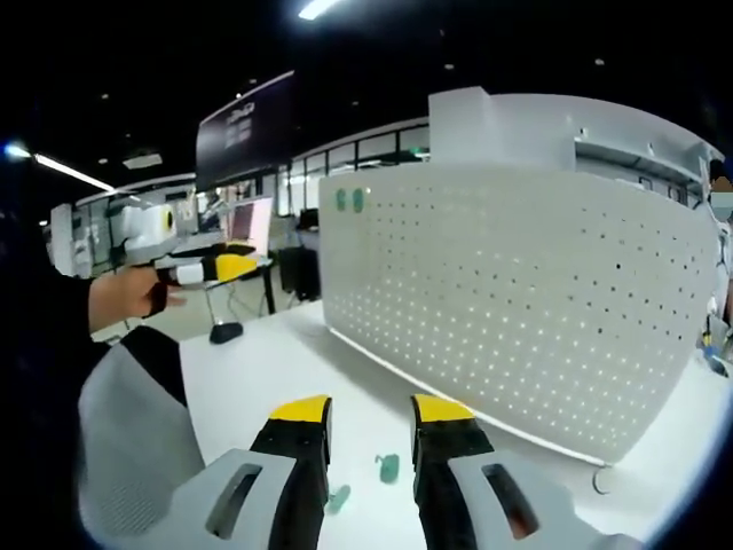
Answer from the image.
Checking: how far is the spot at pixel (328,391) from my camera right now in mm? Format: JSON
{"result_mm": 398}
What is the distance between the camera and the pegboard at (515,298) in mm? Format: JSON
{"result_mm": 259}
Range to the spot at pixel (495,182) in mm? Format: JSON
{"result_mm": 245}
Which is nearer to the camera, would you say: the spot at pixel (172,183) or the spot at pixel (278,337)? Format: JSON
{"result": "spot at pixel (278,337)"}
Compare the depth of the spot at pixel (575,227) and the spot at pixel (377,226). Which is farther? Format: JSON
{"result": "spot at pixel (377,226)"}
